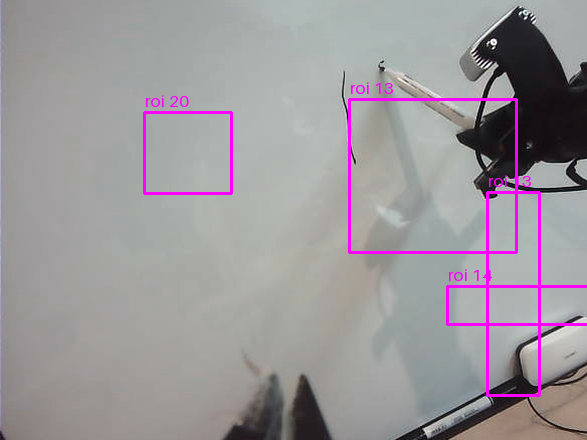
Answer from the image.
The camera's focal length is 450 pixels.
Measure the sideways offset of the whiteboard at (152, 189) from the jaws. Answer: About 17.3 centimeters to the left.
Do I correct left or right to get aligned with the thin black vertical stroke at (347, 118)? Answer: Going by the photo, right.
